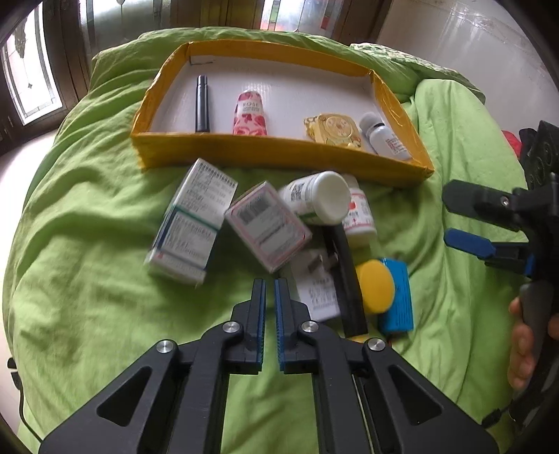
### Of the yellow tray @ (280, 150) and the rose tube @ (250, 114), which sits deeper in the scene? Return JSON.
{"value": "rose tube"}

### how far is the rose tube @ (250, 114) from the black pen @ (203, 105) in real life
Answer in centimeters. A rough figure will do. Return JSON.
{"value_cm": 5}

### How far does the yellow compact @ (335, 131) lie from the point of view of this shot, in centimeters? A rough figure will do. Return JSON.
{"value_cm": 19}

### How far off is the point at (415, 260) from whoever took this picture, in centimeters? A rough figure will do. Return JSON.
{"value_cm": 18}

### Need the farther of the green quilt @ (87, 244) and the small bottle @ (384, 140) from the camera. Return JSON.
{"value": "small bottle"}

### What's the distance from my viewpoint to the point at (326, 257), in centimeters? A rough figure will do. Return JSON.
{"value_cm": 14}

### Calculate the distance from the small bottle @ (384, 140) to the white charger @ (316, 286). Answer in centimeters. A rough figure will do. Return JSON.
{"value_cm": 19}

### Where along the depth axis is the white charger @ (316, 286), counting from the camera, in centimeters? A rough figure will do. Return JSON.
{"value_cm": 13}

